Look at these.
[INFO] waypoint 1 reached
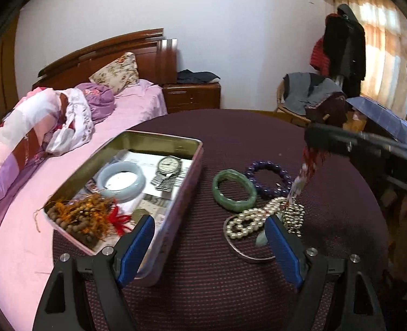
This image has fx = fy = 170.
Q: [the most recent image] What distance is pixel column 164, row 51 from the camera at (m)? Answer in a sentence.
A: The camera sees pixel column 164, row 51 at a depth of 1.28 metres.
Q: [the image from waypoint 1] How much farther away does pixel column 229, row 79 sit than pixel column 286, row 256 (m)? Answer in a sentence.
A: Compared with pixel column 286, row 256, pixel column 229, row 79 is farther from the lens by 1.66 metres.
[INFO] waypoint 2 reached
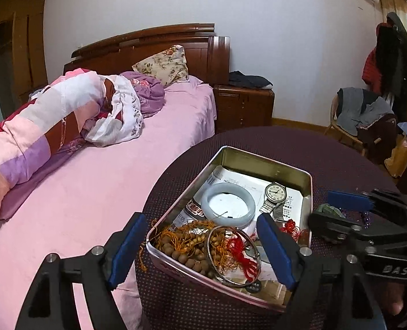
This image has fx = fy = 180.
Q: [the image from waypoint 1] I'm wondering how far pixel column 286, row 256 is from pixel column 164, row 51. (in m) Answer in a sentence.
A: Measured in 3D, the distance from pixel column 164, row 51 to pixel column 286, row 256 is 1.70 metres.
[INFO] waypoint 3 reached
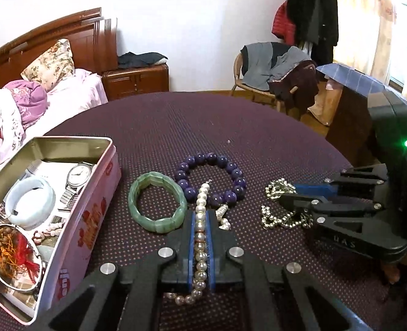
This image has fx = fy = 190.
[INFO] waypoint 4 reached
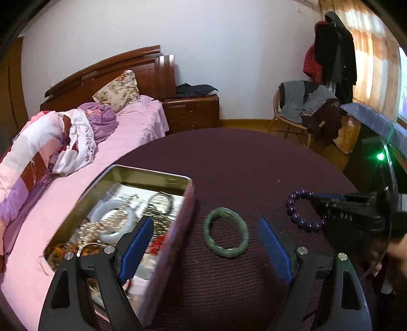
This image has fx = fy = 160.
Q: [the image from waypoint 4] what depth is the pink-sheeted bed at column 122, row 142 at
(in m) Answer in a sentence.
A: The pink-sheeted bed at column 122, row 142 sits 0.74 metres from the camera.
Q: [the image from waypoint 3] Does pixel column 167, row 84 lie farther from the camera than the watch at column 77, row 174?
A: yes
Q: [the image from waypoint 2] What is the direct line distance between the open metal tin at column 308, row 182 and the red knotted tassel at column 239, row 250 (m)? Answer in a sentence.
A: Taking depth into account, the open metal tin at column 308, row 182 and the red knotted tassel at column 239, row 250 are 0.14 metres apart.
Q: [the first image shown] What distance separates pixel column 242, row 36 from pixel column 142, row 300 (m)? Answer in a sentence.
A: A string stretched from pixel column 242, row 36 to pixel column 142, row 300 would measure 2.07 metres.
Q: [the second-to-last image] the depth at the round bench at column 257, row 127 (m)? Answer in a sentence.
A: From the lens, the round bench at column 257, row 127 is about 0.31 metres away.
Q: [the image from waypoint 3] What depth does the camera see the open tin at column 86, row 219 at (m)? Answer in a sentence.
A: The depth of the open tin at column 86, row 219 is 0.13 metres.
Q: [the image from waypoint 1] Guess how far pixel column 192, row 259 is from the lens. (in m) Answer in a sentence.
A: The picture puts pixel column 192, row 259 at a depth of 0.15 metres.
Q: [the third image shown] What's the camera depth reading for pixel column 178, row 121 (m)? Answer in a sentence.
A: From the lens, pixel column 178, row 121 is about 0.31 metres away.
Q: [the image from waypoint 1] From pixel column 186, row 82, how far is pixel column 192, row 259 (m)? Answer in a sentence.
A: The straight-line distance between pixel column 186, row 82 and pixel column 192, row 259 is 1.59 metres.
